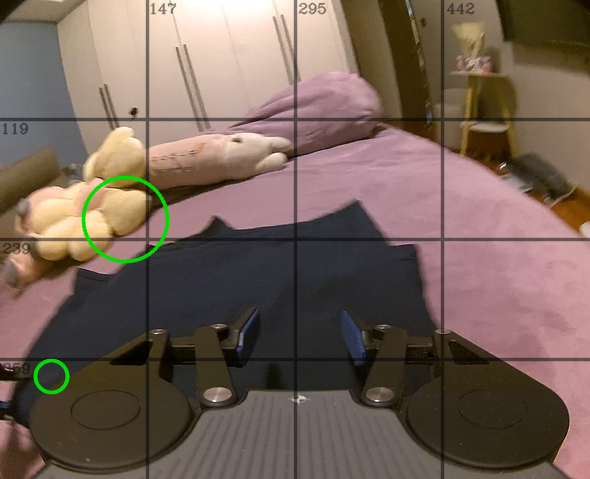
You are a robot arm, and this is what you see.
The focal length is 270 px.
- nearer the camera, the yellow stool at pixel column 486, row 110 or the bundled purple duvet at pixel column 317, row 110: bundled purple duvet
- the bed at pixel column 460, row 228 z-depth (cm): 34
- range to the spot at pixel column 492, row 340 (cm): 20
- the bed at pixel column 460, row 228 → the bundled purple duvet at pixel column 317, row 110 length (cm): 64
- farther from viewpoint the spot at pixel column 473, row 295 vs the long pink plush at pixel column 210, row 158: long pink plush at pixel column 210, row 158
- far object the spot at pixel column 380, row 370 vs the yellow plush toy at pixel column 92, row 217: yellow plush toy at pixel column 92, row 217
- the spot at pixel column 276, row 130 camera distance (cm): 83
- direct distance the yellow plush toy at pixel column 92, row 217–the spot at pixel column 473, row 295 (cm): 93
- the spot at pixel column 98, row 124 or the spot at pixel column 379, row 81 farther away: spot at pixel column 379, row 81
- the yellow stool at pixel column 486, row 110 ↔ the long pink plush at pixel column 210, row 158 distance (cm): 212
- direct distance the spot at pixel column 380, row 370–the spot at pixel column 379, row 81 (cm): 384
